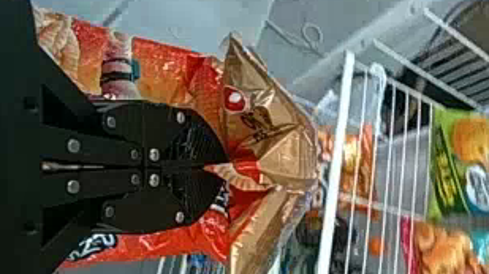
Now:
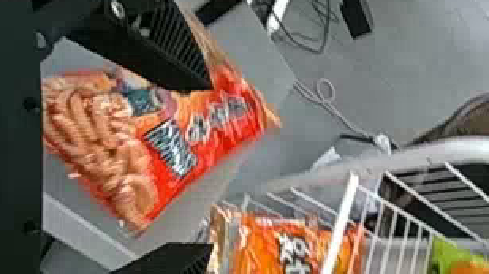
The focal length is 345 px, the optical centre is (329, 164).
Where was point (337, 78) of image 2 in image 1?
[322, 20]
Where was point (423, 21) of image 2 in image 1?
out of view
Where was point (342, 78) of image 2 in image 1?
[326, 19]
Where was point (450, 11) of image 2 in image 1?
out of view
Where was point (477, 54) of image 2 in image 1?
out of view
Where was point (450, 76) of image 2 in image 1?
hidden
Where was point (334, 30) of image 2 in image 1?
out of view
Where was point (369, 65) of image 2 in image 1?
[351, 2]
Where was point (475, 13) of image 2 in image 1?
out of view
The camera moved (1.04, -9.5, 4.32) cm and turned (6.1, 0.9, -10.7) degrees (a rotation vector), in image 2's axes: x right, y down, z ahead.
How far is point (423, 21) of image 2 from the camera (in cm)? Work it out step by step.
In image 1: out of view, so can't triangulate
Depth: about 221.9 cm
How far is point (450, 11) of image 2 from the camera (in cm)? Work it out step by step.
In image 1: out of view, so can't triangulate
Depth: about 245.0 cm
